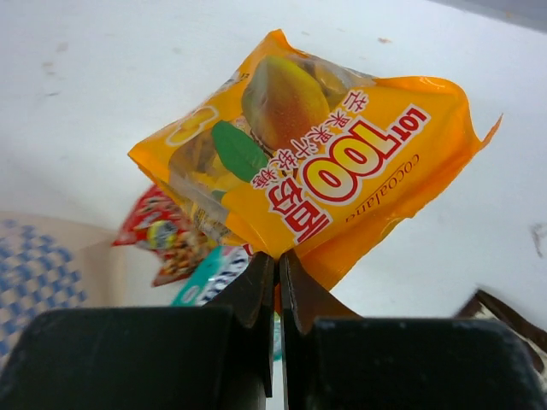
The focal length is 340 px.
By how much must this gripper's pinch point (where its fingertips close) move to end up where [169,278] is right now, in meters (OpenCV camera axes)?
(-0.139, 0.069, 0.275)

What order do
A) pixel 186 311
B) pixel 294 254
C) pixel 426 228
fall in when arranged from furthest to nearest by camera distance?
pixel 426 228
pixel 294 254
pixel 186 311

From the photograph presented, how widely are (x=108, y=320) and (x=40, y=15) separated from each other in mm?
612

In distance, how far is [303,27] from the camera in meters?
0.458

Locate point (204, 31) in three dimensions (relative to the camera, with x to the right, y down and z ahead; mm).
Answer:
(-105, -248, 462)

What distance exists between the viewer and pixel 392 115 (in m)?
0.153

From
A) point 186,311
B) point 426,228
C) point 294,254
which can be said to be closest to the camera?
point 186,311

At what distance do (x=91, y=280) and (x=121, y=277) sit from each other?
0.223ft

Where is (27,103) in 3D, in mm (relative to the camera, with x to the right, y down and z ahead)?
(-357, -151, 469)

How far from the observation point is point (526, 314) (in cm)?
44.4

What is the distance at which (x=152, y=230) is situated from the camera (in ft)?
1.342

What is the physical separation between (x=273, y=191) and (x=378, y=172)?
1.83 inches

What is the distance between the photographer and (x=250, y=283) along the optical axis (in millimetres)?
95

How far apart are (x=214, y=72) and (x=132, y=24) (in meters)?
0.136

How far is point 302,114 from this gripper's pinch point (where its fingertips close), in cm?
6.3

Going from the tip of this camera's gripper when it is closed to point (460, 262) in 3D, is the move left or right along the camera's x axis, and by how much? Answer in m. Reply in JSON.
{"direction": "right", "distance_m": 0.242}

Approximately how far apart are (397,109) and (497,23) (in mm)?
438

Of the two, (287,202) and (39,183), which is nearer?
(287,202)

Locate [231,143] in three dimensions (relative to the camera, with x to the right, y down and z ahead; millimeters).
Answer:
(-22, -31, 153)

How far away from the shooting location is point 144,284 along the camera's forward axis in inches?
18.10

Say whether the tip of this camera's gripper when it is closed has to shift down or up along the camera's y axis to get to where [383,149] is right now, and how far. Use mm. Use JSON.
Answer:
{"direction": "up", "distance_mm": 45}

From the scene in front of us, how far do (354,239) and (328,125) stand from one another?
0.053m

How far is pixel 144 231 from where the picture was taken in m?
0.410

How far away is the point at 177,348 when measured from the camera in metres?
0.031

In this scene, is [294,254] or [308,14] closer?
[294,254]

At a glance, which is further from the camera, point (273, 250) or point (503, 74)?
point (503, 74)

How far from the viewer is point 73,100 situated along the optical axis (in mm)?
467
